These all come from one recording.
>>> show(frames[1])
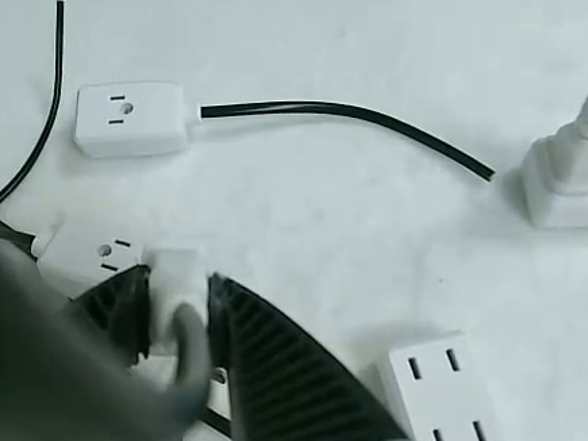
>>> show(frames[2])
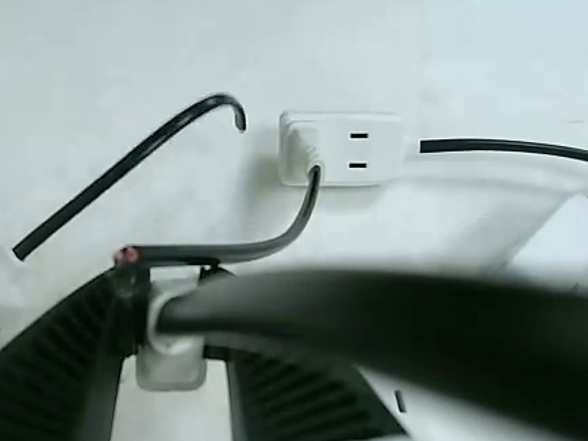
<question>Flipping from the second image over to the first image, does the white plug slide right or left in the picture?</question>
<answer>Left.</answer>
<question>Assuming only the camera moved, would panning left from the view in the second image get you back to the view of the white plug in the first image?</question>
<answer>No.</answer>
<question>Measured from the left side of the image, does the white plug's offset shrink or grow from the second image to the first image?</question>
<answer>Shrink.</answer>
